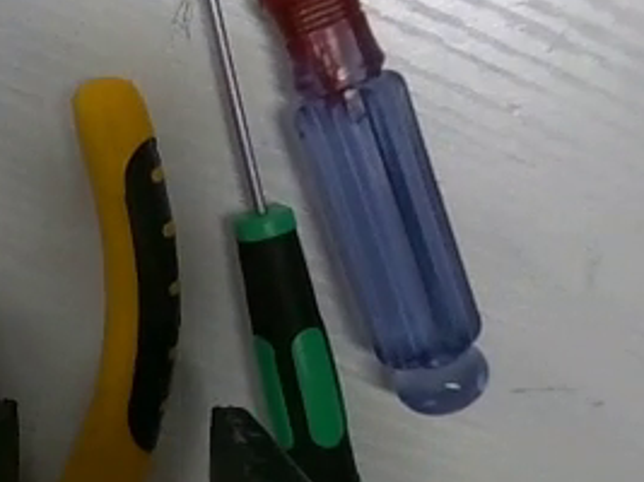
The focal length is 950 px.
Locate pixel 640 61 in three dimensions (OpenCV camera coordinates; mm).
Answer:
(49, -28, 162)

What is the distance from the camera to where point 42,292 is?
6.20 inches

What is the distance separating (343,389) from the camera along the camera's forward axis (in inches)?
6.65

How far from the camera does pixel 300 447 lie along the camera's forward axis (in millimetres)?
159

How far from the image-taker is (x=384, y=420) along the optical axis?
0.563ft

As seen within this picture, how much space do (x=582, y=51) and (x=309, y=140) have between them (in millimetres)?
45

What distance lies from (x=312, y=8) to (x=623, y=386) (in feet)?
0.284

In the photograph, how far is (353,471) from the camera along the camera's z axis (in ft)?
0.537

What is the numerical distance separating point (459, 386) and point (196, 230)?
0.163ft

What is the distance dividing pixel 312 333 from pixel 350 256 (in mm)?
14

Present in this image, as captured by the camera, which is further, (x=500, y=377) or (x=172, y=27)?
(x=500, y=377)

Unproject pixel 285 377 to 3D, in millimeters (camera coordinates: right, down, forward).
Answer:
(-6, 22, 156)

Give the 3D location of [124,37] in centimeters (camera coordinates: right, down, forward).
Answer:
(-3.1, -3.2, 15.0)

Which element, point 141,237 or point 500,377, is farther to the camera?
point 500,377

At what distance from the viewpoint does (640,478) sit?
0.180 metres

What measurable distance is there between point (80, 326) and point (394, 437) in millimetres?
59

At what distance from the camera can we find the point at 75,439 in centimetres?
15.4

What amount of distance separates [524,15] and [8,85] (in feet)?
0.268

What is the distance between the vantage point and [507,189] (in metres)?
0.164

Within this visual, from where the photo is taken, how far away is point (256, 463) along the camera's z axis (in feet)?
0.367
